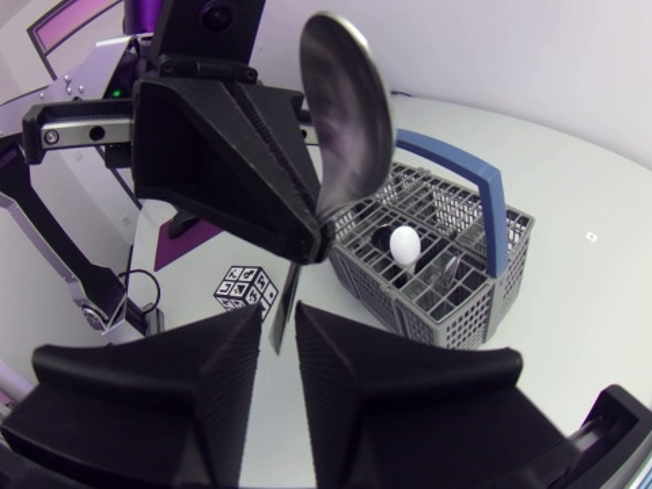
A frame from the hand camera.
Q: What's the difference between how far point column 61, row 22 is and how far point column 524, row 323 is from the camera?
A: 112.5 centimetres
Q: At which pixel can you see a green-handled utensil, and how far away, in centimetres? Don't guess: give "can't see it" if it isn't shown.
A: can't see it
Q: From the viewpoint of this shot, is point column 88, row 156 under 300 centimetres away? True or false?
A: true
